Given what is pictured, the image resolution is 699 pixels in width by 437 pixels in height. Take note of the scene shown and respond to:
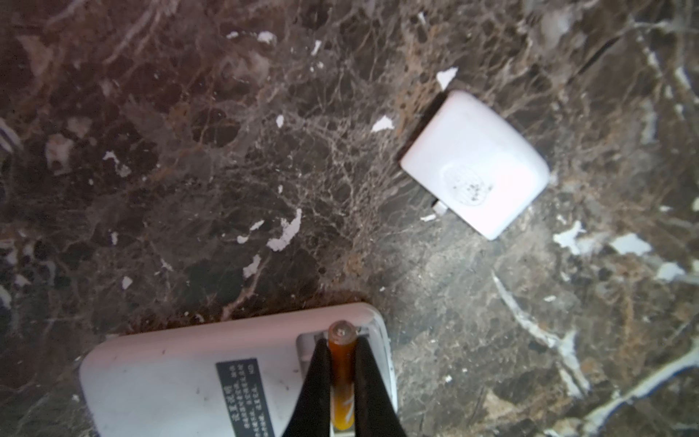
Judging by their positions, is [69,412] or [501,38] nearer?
[501,38]

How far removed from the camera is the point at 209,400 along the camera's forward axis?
0.10 meters

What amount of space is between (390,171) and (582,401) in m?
0.14

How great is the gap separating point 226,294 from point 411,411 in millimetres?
103

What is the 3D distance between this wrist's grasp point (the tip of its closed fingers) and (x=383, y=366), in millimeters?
20

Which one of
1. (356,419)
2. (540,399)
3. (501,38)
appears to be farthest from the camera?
(540,399)

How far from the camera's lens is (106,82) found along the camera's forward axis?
0.10 meters

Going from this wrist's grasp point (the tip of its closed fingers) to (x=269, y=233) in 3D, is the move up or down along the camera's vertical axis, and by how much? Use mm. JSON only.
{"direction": "up", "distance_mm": 42}

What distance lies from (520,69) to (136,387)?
0.19 m

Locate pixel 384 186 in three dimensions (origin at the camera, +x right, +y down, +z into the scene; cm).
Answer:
(1.8, -1.0, 10.1)

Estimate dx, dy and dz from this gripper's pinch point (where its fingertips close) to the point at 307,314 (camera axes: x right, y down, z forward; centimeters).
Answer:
(-1.3, -1.1, 0.8)

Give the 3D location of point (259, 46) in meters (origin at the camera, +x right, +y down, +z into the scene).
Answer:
(-0.032, -0.059, 0.094)

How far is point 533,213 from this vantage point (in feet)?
0.33

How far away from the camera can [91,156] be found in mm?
105

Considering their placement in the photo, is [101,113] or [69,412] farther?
[69,412]

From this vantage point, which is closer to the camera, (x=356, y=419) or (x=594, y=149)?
(x=356, y=419)

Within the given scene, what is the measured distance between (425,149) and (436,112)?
1.5 cm

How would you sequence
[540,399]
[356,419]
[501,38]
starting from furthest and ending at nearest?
1. [540,399]
2. [501,38]
3. [356,419]

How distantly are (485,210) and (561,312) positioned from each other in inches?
2.33

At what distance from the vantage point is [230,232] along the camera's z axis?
10.8cm

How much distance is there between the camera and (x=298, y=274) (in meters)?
0.11

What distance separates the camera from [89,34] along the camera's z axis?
0.10 meters

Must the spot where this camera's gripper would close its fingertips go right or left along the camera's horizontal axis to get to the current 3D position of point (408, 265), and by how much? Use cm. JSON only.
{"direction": "right", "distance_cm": 3.0}

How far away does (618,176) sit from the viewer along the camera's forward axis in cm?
9.6

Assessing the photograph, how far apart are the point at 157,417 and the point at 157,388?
1.4 centimetres

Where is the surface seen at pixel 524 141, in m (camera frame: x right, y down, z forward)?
(0.068, -0.024, 0.091)

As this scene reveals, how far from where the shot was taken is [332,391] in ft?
0.30
